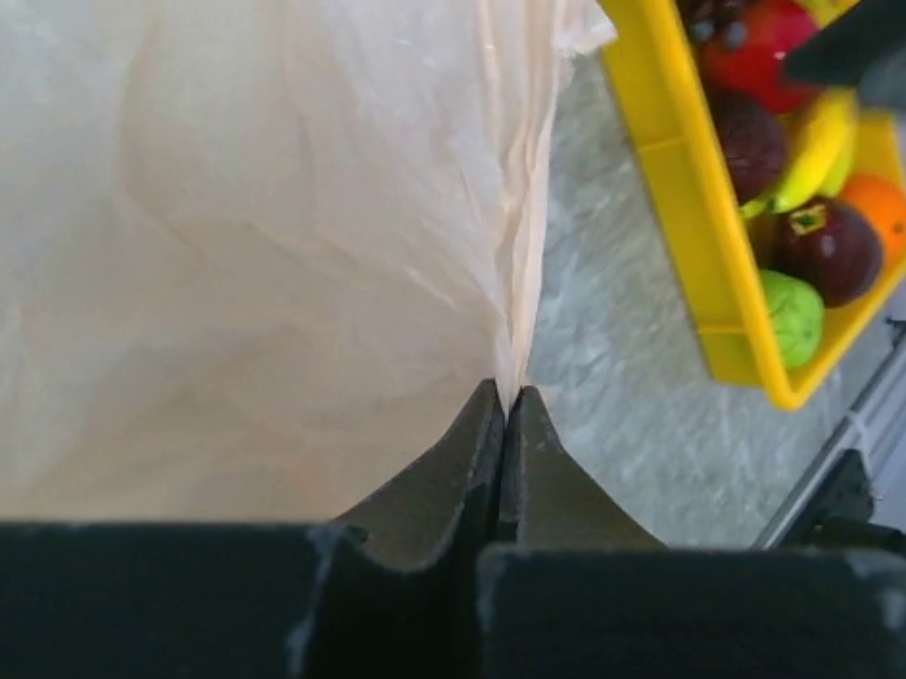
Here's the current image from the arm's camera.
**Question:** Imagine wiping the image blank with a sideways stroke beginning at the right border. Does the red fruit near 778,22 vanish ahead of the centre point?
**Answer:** yes

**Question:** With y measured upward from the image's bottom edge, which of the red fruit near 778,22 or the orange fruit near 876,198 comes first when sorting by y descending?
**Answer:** the red fruit

